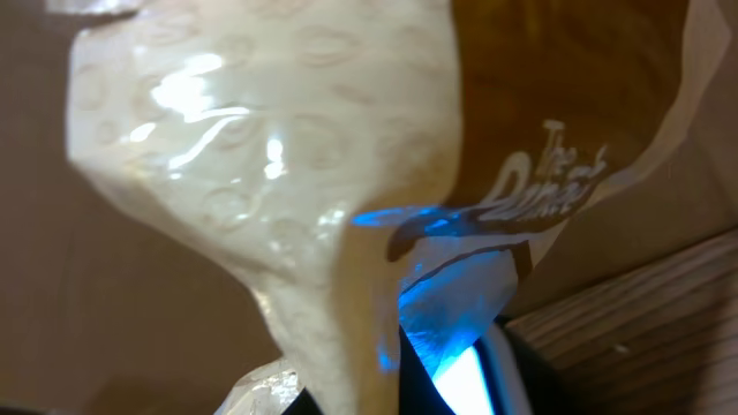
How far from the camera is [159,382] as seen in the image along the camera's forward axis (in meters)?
0.363

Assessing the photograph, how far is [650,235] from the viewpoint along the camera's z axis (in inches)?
7.76

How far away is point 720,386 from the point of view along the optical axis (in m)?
0.164

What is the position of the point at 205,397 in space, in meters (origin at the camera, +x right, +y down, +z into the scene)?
(-0.170, 0.195, 0.384)

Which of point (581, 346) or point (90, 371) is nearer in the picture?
point (581, 346)

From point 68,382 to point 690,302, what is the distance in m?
0.523

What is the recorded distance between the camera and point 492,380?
152 millimetres

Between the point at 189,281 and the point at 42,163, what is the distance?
0.102 m

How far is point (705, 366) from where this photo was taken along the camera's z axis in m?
0.171

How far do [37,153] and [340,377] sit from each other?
200 millimetres

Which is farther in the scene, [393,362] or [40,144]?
[40,144]

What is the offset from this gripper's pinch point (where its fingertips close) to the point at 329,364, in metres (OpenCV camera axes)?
(-0.006, -0.006, -0.030)

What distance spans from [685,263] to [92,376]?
0.492 m

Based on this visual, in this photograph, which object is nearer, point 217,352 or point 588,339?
point 588,339

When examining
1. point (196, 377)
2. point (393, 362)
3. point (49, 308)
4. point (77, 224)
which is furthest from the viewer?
point (196, 377)

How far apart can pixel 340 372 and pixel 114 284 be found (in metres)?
0.248

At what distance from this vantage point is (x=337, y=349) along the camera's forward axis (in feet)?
0.216

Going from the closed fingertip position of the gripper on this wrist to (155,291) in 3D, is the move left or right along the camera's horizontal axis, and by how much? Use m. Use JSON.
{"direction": "left", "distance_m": 0.145}

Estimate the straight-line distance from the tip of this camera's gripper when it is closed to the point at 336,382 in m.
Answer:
0.033

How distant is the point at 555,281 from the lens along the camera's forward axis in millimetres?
225

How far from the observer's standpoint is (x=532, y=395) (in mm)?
148

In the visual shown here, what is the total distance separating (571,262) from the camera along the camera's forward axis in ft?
0.699

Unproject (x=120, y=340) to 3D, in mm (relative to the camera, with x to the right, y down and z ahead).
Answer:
(-205, 109, 305)

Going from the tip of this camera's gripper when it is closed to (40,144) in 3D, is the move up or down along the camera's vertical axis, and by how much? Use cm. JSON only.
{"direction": "up", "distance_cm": 6.4}

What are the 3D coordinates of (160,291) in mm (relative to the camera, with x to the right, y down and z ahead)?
(-141, 56, 251)

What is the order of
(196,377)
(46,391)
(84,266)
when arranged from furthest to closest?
(46,391) → (196,377) → (84,266)

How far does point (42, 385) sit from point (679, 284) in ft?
1.834
